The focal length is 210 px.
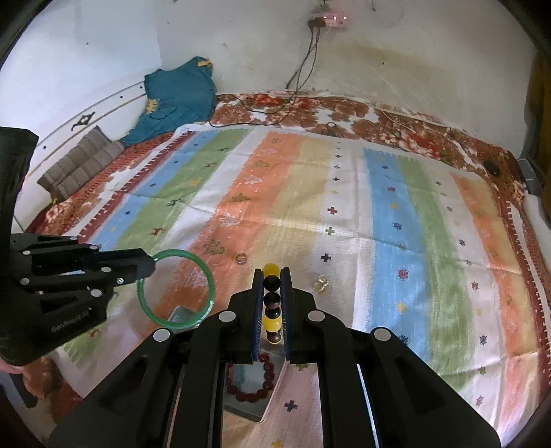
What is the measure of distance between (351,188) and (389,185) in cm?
11.5

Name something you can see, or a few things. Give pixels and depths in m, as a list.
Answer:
- shiny rectangular metal tray (248,407): 0.184 m
- white wall (241,45): 0.747 m

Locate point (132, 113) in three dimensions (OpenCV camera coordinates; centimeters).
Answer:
(-75.9, -59.8, 82.0)

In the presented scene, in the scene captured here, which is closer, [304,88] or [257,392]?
[257,392]

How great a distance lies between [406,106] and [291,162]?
692mm

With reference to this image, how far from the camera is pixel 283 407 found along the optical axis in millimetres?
182

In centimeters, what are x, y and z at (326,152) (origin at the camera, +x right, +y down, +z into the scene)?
(14.9, -21.0, 57.4)

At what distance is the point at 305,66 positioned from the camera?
2.484 ft

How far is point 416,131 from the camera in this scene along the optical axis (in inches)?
25.62

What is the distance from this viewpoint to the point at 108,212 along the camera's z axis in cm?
43.7

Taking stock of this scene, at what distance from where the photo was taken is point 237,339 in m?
0.070

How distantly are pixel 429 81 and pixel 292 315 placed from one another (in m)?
1.068

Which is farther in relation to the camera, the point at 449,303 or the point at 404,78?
the point at 404,78

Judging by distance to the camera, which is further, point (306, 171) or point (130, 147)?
point (130, 147)

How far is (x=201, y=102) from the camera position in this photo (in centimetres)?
80.5

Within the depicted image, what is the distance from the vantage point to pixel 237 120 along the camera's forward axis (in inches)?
30.43

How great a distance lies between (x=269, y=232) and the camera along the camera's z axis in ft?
1.256

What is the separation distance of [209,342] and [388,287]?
0.313 metres
